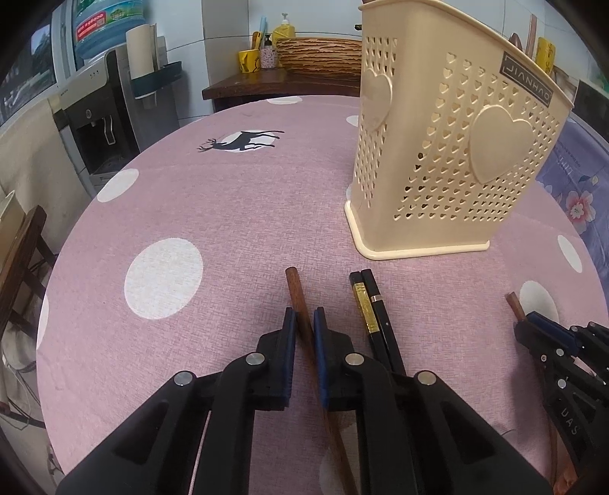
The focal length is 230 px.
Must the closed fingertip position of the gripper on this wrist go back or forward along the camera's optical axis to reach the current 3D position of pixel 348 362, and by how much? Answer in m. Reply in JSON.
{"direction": "back", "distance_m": 0.058}

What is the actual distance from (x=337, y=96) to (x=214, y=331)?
49.0 cm

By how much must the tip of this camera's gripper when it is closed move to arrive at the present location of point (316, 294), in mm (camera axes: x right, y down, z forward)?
(7, -11, 10)

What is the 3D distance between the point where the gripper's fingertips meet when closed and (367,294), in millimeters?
39

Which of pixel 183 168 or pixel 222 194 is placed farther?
pixel 183 168

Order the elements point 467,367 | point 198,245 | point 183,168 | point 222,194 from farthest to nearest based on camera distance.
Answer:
point 183,168, point 222,194, point 198,245, point 467,367

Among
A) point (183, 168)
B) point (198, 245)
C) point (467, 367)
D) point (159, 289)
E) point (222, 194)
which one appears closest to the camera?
point (467, 367)

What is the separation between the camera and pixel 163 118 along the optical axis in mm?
602

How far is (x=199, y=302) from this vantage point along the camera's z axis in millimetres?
135

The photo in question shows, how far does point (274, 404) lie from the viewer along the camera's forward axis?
62 millimetres

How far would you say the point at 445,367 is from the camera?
10.9 cm

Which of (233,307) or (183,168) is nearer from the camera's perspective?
(233,307)

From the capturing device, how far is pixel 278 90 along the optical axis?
21.44 inches

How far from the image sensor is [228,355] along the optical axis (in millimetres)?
115

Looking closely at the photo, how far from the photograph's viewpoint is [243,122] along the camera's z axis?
1.017 feet

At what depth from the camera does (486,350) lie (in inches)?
4.40

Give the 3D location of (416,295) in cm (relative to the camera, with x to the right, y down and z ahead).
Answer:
(7.3, 2.6, 13.9)

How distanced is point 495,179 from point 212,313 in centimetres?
19.2

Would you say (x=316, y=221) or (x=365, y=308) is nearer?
(x=365, y=308)

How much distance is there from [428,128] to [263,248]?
4.97 inches

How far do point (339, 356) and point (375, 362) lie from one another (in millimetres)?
14

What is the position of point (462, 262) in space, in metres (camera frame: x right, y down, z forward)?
(0.125, 0.006, 0.155)

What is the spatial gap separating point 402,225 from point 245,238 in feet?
0.35

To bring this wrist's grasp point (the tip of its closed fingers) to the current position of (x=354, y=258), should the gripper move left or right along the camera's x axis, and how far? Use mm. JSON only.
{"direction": "right", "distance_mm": 34}

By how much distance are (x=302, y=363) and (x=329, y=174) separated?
0.567 feet

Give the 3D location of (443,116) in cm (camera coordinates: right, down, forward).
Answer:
(5.9, -5.9, 7.4)

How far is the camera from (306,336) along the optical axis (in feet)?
0.39
